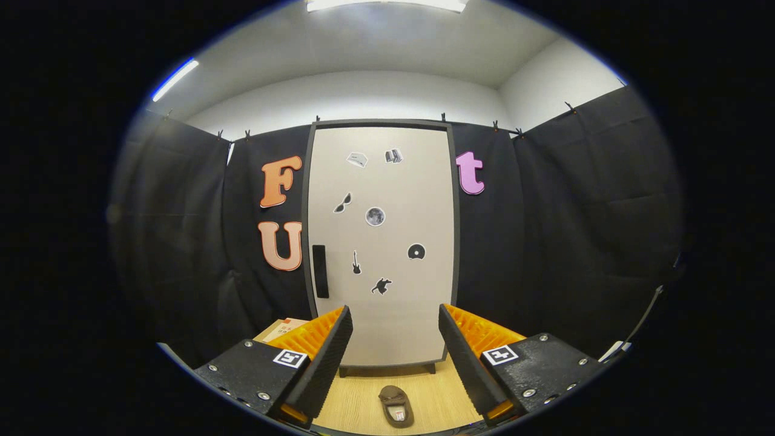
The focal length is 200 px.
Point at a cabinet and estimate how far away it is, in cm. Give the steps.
Position in the image: (381, 242)
Edge pixels: (303, 244), (459, 244)
Span in the image = 459 - 303 = 156 px
Real span ≈ 36.5 cm
Depth = focal length · real span / span in the image = 200 · 36.5 / 156 = 46.8 cm
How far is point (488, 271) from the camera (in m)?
1.063
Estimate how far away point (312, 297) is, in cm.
41.6
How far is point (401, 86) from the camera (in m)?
1.175
